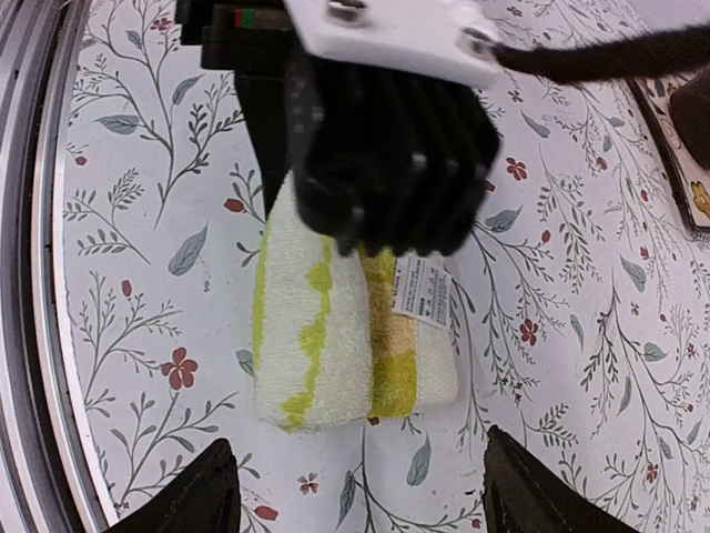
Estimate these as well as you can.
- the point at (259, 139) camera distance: 121 millimetres
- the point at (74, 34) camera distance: 199 millimetres
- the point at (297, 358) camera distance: 125 millimetres
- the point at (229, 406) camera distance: 160 millimetres
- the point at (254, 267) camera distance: 180 millimetres
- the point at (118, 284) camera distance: 164 millimetres
